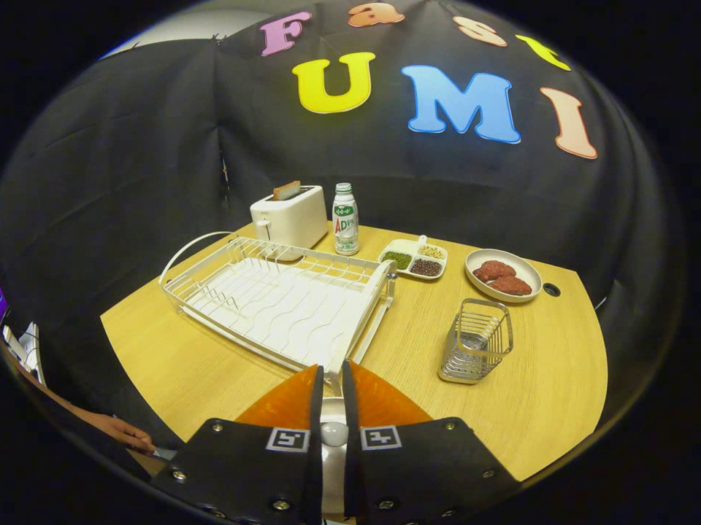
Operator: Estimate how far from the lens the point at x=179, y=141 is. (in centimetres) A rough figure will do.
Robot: 65
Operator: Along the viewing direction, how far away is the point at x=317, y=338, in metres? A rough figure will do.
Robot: 0.35
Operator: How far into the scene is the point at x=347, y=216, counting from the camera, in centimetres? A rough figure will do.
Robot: 55
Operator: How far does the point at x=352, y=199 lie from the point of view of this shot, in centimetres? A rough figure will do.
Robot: 54
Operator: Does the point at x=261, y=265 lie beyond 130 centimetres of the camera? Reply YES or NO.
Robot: NO.
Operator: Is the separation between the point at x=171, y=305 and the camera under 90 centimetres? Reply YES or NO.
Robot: YES.
